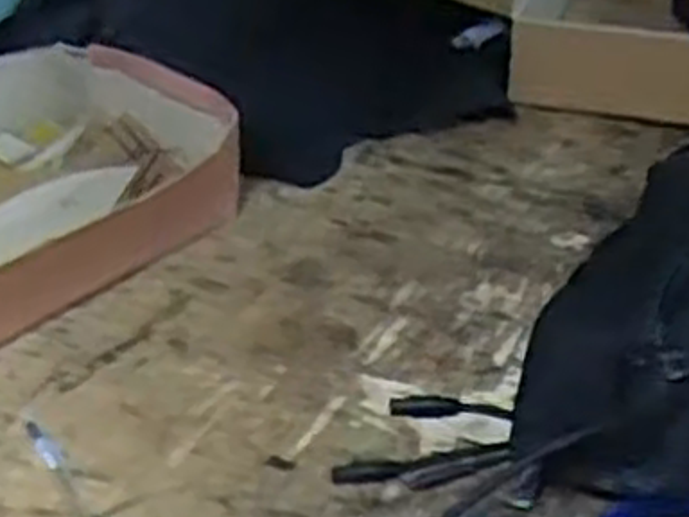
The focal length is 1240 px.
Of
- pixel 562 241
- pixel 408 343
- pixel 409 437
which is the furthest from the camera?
pixel 562 241

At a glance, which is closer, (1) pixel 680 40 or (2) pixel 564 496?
(2) pixel 564 496

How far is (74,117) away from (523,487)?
42.2 centimetres

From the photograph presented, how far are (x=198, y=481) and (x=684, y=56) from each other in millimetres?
520

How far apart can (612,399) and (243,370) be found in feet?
0.694

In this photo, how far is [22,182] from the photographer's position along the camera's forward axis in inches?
30.38

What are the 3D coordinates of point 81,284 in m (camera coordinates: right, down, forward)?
(-0.158, 0.016, 0.731)

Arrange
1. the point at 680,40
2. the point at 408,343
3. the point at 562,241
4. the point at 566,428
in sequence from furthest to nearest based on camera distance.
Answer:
the point at 680,40
the point at 562,241
the point at 408,343
the point at 566,428

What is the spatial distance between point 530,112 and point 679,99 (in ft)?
0.354

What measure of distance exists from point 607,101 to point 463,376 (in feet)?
1.109

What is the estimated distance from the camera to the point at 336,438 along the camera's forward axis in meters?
0.666

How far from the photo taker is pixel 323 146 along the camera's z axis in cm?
96.3

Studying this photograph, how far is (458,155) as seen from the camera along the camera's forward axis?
94.1cm

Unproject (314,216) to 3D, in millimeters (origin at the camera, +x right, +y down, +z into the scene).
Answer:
(-21, -29, 856)

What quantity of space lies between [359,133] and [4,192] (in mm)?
309

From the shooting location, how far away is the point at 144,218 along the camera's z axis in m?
0.728

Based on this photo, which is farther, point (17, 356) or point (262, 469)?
point (17, 356)

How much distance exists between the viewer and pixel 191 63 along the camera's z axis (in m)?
0.998

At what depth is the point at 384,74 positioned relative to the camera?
1011mm

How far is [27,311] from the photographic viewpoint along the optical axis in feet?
2.299

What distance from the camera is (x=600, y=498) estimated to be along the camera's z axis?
0.629 metres

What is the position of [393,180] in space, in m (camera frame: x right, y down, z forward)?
(0.035, -0.057, 0.911)

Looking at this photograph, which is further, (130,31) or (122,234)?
(130,31)
